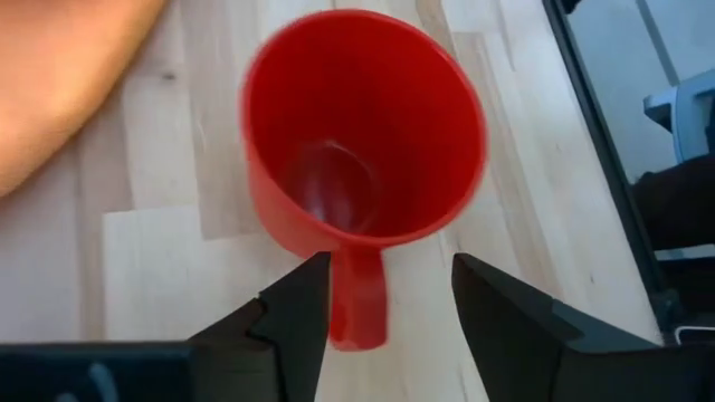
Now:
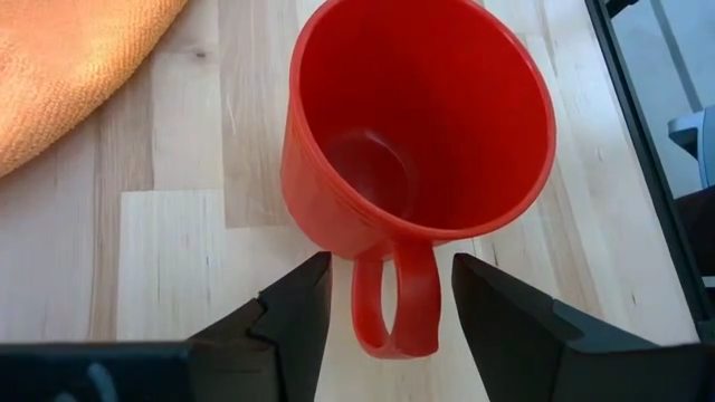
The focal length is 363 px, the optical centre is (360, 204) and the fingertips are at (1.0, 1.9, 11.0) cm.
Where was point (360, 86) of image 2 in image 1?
[319, 103]
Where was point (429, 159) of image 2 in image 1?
[388, 164]
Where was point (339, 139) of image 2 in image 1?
[304, 150]
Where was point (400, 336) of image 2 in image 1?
[354, 332]
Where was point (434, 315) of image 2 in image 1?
[386, 311]
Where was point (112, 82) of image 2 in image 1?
[84, 110]
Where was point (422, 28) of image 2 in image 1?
[369, 49]
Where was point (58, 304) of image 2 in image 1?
[51, 311]
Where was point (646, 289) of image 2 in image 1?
[603, 270]
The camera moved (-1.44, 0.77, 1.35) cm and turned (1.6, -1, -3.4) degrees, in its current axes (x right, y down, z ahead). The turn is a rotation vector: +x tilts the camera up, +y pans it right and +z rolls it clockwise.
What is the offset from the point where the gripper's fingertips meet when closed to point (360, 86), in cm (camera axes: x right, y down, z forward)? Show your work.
Same point in image 1: (319, 103)
Lens distortion: small
With the camera's turn undone = (319, 103) rotated by (-1.6, 1, 3.4) degrees = (331, 112)
Parallax in x = 331 - 360 = -29 px
Pixels from centre = 331 - 360 = -29 px
Depth = (focal length * move right - pixels from centre * move ahead) / parallax = (363 * (-1.44) - (-29) * 1.35) / (-29) = (-522.72 - (-39.15)) / (-29) = -483.57 / (-29) = 16.7 cm
Right of the camera = (x - centre x) * depth / focal length = (360 - 360) * 16.7 / 363 = 0.0 cm
Down from the camera = (y - centre y) * depth / focal length = (86 - 204) * 16.7 / 363 = -5.4 cm
Offset = (right, down, depth) - fingertips = (0.0, -5.4, 16.7) - (1.0, 1.9, 11.0) = (-1.0, -7.3, 5.7) cm
Between the fingers? no
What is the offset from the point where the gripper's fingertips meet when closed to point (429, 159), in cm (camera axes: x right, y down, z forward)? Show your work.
Same point in image 1: (388, 164)
Lens distortion: small
With the camera's turn undone = (388, 164) rotated by (-1.6, 1, 3.4) degrees = (396, 176)
Parallax in x = 396 - 429 = -33 px
Pixels from centre = 396 - 360 = 36 px
Depth = (focal length * move right - pixels from centre * move ahead) / parallax = (363 * (-1.44) - 36 * 1.35) / (-33) = (-522.72 - 48.6) / (-33) = -571.32 / (-33) = 17.3 cm
Right of the camera = (x - centre x) * depth / focal length = (429 - 360) * 17.3 / 363 = 3.3 cm
Down from the camera = (y - centre y) * depth / focal length = (159 - 204) * 17.3 / 363 = -2.1 cm
Offset = (right, down, depth) - fingertips = (3.3, -2.1, 17.3) - (1.0, 1.9, 11.0) = (2.3, -4.0, 6.3) cm
Between the fingers? no
